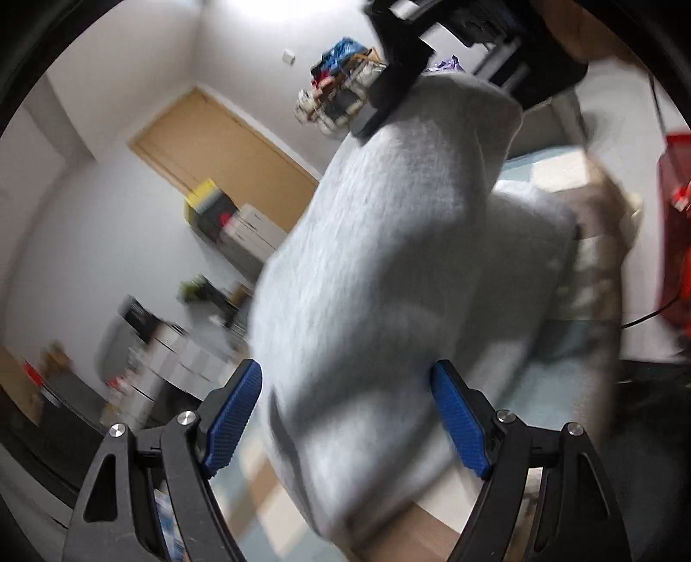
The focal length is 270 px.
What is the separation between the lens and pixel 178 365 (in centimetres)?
142.0

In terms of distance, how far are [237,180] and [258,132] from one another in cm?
56.0

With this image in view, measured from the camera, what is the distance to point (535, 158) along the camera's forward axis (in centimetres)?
22.3

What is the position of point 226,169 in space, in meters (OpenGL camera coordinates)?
(-1.020, 1.080, -1.971)

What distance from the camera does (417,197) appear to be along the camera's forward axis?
0.102 meters

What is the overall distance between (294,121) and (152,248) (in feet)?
5.180

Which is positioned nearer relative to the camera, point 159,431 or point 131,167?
point 159,431

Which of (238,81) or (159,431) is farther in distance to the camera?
(238,81)

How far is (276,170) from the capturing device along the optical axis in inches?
86.70

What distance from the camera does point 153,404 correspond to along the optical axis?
1.489 metres

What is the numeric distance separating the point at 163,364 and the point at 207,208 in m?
1.099

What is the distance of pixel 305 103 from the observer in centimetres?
135.8

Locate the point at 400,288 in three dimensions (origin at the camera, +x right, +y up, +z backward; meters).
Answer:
(0.023, 0.002, -0.107)

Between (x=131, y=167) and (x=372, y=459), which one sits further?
(x=131, y=167)

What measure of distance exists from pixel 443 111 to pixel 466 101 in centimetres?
1.6

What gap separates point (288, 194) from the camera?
2267 mm

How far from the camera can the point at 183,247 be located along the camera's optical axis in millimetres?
1830

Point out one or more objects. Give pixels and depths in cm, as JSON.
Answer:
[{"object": "hanging light grey knit garment", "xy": [388, 259], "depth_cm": 10.5}]
